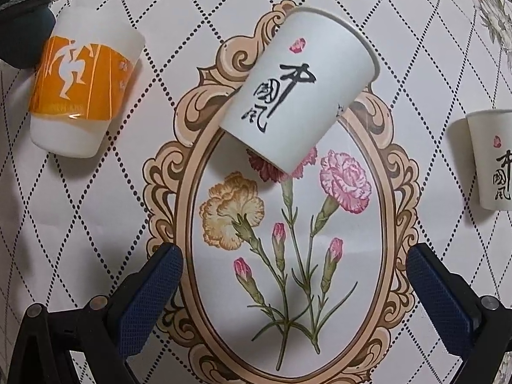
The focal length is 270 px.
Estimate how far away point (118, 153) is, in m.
0.16
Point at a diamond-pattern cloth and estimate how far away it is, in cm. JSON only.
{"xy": [67, 224], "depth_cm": 15.0}
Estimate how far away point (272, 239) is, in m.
0.18
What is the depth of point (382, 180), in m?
0.20
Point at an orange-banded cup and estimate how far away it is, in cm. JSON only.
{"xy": [91, 52], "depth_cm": 10.7}
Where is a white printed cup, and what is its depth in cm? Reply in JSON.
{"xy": [316, 65], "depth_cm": 13.0}
